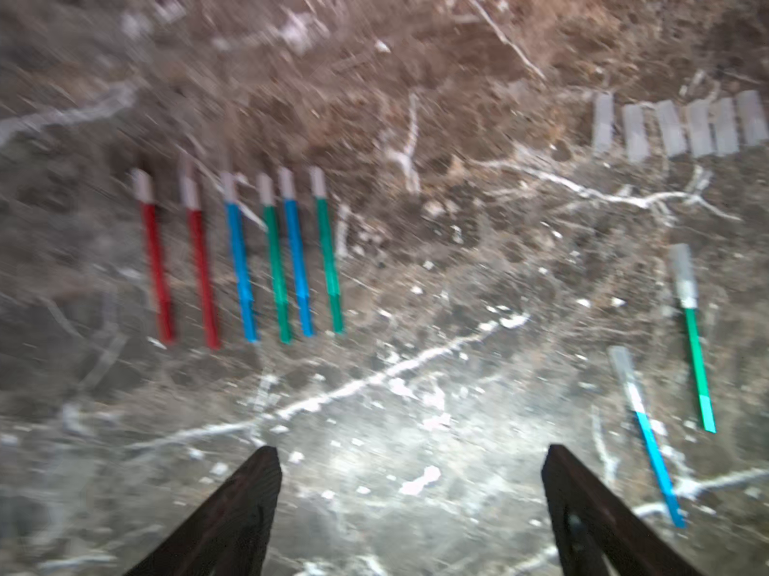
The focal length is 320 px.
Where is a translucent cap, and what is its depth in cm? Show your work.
Location: (681, 260)
Edges: (677, 244), (690, 308)
Apparent span = √((690 - 677)² + (308 - 244)²) = 65 px
True span ≈ 4.9 cm
Depth = focal length × true span / apparent span = 320 × 4.9 / 65 = 24.1 cm
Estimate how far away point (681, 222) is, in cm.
26.4
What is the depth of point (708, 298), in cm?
26.5
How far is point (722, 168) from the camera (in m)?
0.268
